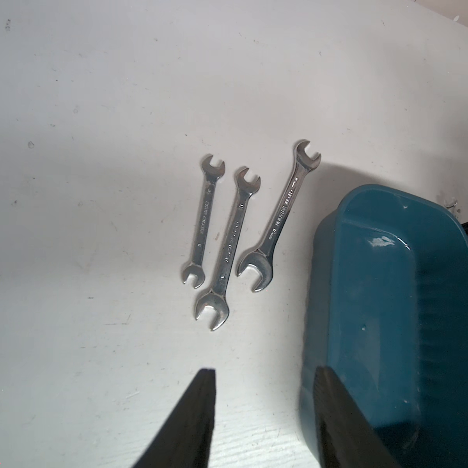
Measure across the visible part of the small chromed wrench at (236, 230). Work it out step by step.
Real size ~ 12.3 cm
Edge pixels: (212, 308), (252, 182)
Size in the image = sqrt((252 - 212)**2 + (308 - 182)**2) = 132 px
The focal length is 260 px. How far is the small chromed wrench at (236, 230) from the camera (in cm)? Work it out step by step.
Distance = focal length * real size / size in the image = 260 * 12.3 / 132 = 24.2 cm
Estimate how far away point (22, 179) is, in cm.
21.0
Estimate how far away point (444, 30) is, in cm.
47.1
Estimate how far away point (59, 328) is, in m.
0.20
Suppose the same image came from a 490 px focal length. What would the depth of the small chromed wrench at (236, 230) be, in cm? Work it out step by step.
Distance = focal length * real size / size in the image = 490 * 12.3 / 132 = 45.7 cm
